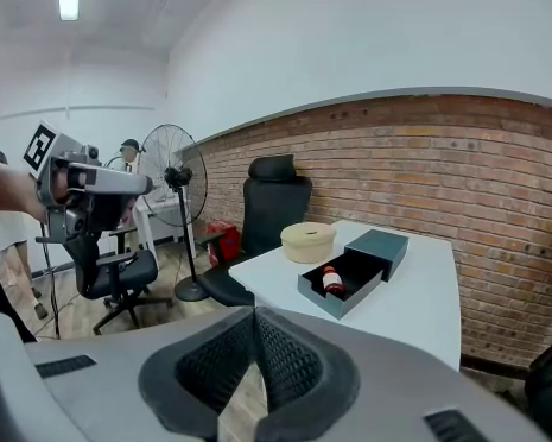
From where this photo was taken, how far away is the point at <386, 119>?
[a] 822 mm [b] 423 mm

a

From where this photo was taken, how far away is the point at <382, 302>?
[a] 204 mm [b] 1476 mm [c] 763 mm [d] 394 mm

d

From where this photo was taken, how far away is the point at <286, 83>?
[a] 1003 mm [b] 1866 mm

a

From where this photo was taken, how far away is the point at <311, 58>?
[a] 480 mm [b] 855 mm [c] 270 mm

b

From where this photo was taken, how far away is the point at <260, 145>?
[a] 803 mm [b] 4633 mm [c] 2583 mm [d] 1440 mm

d

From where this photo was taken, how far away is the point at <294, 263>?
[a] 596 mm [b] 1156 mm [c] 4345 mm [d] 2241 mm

a

